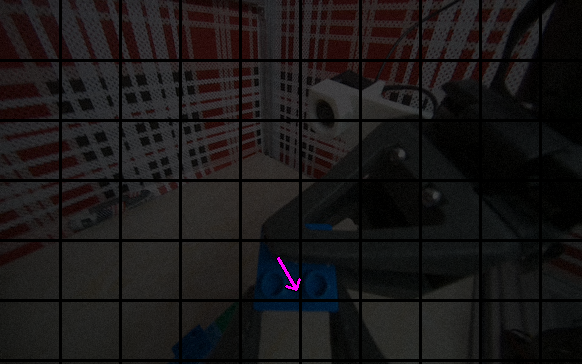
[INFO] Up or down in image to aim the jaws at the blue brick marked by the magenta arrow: Up
